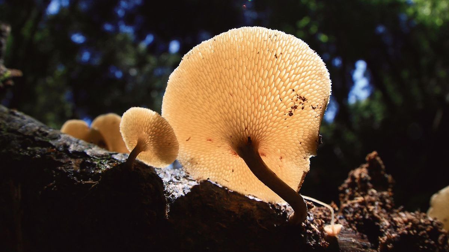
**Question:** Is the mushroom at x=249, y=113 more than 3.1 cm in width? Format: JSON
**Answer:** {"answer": true}

